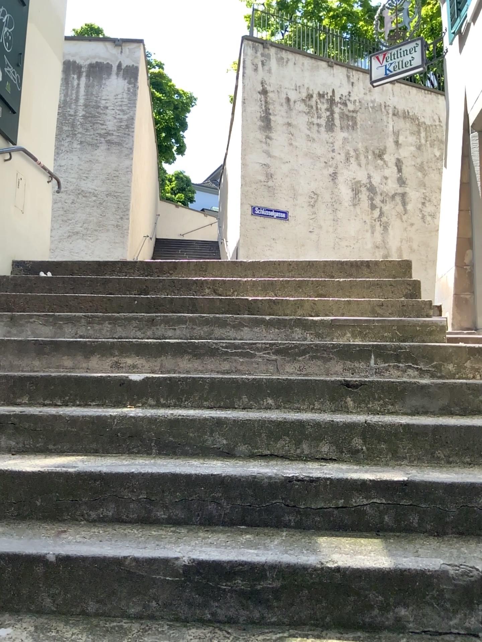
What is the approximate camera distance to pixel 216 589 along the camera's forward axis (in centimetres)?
140

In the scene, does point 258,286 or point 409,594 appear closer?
point 409,594

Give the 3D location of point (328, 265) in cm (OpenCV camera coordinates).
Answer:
(63, -39, 388)

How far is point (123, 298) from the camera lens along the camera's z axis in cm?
342

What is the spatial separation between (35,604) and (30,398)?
3.48 ft

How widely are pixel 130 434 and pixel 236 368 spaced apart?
664 mm

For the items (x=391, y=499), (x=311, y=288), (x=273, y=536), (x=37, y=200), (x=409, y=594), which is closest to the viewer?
(x=409, y=594)

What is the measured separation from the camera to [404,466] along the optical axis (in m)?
1.83

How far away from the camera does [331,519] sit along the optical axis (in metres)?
1.69

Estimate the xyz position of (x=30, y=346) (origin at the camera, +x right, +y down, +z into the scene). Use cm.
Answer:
(-112, 14, 283)

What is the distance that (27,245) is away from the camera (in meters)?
4.23

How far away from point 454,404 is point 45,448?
1.65 meters

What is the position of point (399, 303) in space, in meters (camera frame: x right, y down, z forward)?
(0.97, -0.10, 3.30)

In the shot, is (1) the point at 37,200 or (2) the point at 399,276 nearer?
(2) the point at 399,276

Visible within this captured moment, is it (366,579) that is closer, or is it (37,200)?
(366,579)

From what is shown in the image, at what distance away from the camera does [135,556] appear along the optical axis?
1.41m

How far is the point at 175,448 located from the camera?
1993mm

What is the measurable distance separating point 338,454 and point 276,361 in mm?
768

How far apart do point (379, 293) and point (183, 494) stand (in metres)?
2.13

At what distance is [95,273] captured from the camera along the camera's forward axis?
3.91 m

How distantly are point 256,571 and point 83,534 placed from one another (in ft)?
1.78

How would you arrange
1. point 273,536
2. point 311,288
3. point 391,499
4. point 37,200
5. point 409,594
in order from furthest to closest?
point 37,200, point 311,288, point 391,499, point 273,536, point 409,594

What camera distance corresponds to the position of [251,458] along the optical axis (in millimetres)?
1906
